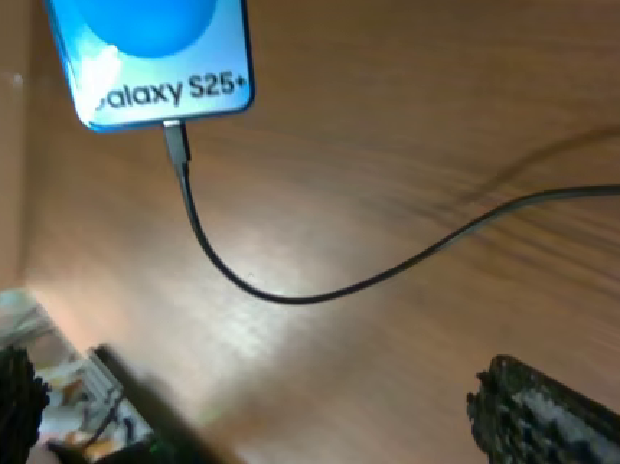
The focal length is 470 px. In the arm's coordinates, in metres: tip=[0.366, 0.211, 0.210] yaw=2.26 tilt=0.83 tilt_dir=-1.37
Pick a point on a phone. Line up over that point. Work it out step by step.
Phone: at (143, 0)
Spot straight below the gripper: (548, 247)
Error right in the image: about -0.101 m
Error up in the image: about 0.108 m
Image right, in the arm's axes = (cos(yaw), sin(yaw)) = (cos(2.26), sin(2.26)) = (-0.636, 0.772)
Image up, in the arm's axes = (-sin(yaw), cos(yaw)) = (-0.772, -0.636)
Move = error right * image right + error up * image up = -0.101 * (-0.636, 0.772) + 0.108 * (-0.772, -0.636) = (-0.019, -0.147) m
Target = tip + move = (0.366, 0.211) + (-0.019, -0.147) = (0.347, 0.064) m
Distance to move = sqrt((-0.019)^2 + (-0.147)^2) = 0.148 m
Lined up before the move (within 0.02 m)? 0.148 >= 0.02, so no
